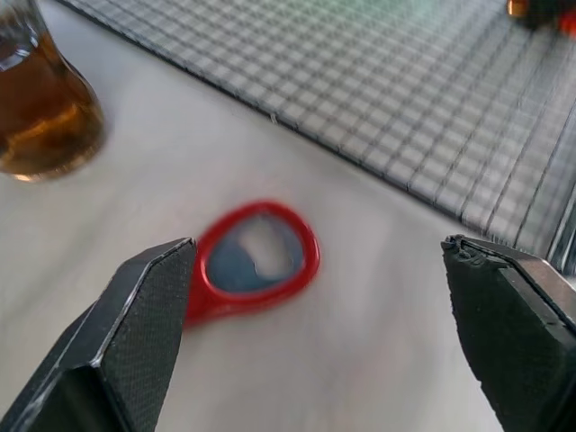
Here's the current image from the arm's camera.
<question>how far away is the opener near (260, 260) from the camera in this shot</question>
<answer>About 147 mm</answer>
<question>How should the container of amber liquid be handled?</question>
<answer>Gently and upright, to avoid spills</answer>
<question>What depth does the camera see the surface at (324, 228) at?</question>
<answer>About 157 mm</answer>
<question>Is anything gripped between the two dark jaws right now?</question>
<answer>No, they look open and empty</answer>
<question>Compute the depth of the surface at (267, 22) in camera coordinates.</question>
<answer>About 228 mm</answer>
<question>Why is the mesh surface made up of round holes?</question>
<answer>It isn't; it's a grid of squarish cells</answer>
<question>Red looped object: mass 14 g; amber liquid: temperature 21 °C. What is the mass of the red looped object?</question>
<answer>14 g</answer>
